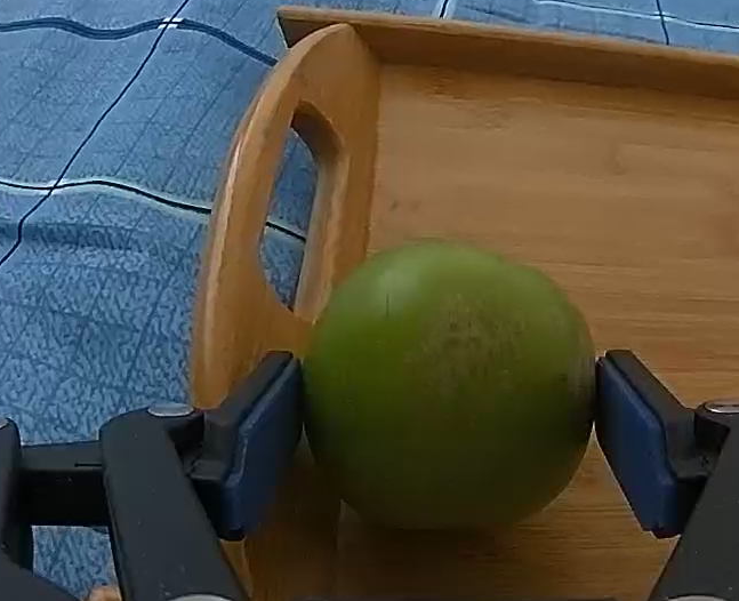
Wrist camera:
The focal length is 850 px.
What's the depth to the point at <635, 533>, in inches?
7 in

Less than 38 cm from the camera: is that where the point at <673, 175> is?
Yes

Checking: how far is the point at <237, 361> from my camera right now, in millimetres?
173 mm

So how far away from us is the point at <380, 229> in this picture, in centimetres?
25 cm

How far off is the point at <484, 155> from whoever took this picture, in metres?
0.28 m

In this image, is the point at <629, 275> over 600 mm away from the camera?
No

